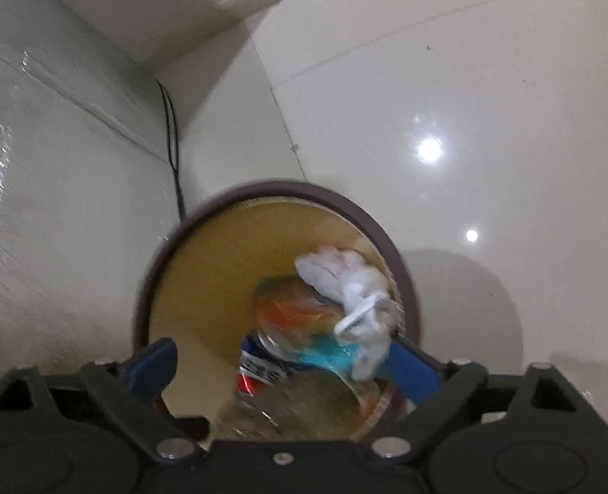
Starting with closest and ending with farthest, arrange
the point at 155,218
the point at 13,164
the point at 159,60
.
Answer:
the point at 13,164 → the point at 155,218 → the point at 159,60

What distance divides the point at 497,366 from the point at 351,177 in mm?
359

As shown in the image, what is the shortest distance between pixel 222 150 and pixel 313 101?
7.79 inches

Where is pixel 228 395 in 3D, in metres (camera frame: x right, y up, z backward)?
(-0.082, -0.162, -0.374)

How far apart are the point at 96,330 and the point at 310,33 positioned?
703 millimetres

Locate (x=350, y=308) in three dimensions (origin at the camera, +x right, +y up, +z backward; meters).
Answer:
(0.041, -0.055, -0.325)

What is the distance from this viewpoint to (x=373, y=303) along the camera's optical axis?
0.30 m

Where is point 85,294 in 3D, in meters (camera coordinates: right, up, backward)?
(-0.261, -0.056, -0.381)

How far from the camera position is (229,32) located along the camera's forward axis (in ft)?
2.63

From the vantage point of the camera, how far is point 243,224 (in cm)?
34.2

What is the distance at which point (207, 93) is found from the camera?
0.75 m

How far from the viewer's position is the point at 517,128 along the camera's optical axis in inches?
19.56

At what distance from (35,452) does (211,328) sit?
356 mm

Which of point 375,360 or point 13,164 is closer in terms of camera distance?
point 375,360

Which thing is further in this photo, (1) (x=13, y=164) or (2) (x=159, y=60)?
(2) (x=159, y=60)

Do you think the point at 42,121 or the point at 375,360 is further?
the point at 42,121

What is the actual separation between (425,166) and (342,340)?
0.34 m

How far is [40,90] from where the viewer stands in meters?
0.40

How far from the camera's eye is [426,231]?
1.676 feet

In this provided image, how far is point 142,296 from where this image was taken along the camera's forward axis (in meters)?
0.32

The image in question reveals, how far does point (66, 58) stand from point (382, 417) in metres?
0.68

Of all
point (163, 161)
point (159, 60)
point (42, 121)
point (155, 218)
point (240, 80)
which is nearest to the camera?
point (42, 121)

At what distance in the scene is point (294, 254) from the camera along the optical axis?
398 mm
